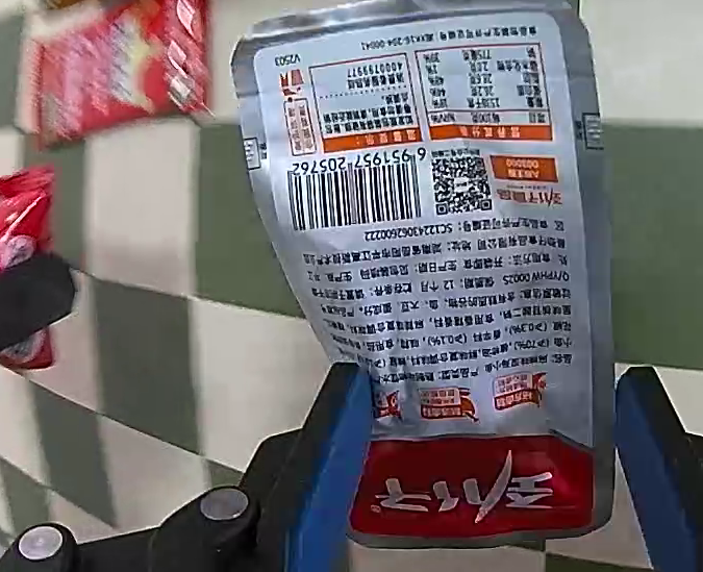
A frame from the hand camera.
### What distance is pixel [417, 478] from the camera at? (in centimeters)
Approx. 12 cm.

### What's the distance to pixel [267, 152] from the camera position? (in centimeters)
Approx. 11 cm.

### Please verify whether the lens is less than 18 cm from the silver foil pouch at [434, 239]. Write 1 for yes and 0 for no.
1

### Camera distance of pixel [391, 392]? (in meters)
Approx. 0.12 m.

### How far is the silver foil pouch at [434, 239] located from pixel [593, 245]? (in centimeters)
Approx. 3 cm.

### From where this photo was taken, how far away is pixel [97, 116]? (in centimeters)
Approx. 29 cm.

